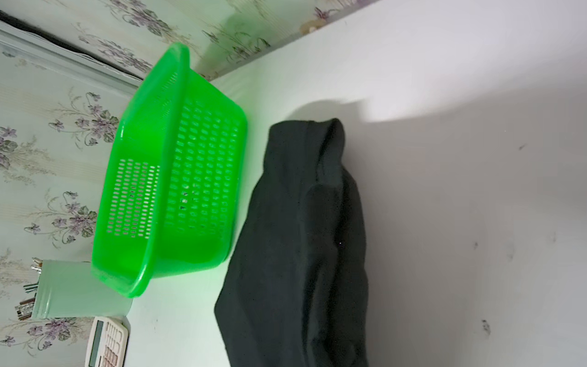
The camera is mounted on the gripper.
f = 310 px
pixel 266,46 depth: 18.2 in
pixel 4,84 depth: 27.8 in
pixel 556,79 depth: 5.8 in
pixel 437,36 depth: 8.3 in
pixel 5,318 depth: 28.1 in
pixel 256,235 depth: 12.1 in
